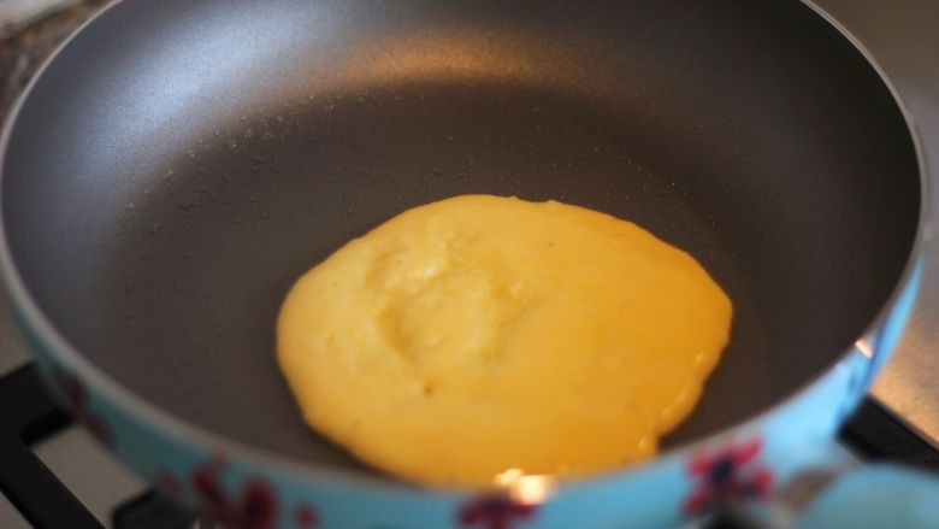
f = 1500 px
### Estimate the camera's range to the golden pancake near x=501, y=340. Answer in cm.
39.2 cm

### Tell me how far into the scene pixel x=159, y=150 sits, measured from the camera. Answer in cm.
43.7 cm

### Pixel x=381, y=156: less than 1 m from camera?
yes

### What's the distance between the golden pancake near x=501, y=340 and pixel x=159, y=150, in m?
0.121 m

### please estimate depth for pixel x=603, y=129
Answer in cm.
46.3 cm

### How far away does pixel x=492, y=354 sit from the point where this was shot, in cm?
38.8 cm

